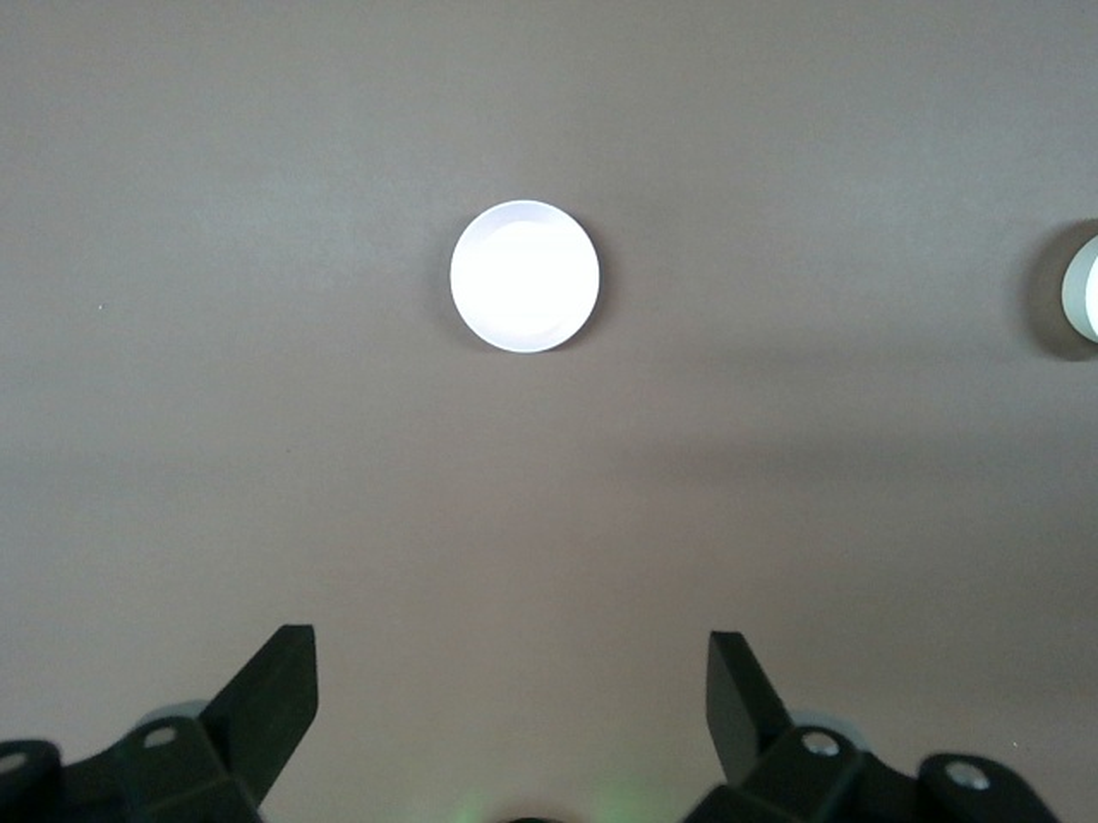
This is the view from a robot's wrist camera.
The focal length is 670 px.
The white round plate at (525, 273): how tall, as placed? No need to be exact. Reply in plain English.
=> The white round plate at (525, 273) stands 25mm high.
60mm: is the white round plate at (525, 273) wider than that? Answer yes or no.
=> yes
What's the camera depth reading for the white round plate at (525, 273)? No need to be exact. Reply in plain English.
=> The white round plate at (525, 273) sits 572mm from the camera.
